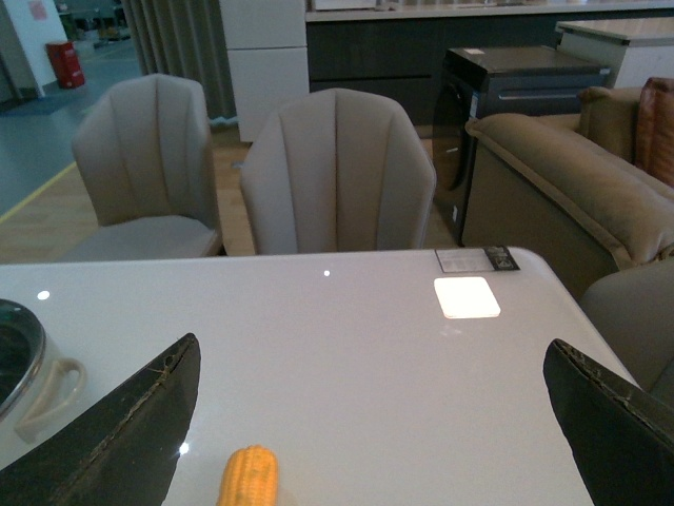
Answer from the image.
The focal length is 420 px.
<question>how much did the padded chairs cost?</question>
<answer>Can't tell the chairs' price from a photo.</answer>
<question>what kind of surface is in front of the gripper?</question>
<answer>a glossy, light-coloured tabletop</answer>
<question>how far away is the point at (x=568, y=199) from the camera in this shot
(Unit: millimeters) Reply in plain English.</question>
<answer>Roughly 1164 mm from the viewpoint.</answer>
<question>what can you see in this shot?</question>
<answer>An orange corn-shaped object, a pot-like item with a beige handle, a glossy table, padded chairs, a brown sofa, a dark appliance, cabinets and the gripper's black fingers.</answer>
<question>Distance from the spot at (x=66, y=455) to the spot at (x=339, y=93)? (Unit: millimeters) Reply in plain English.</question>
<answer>Close to 1066 mm.</answer>
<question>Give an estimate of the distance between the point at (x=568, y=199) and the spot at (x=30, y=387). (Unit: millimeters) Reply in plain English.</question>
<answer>I'd say 1247 mm.</answer>
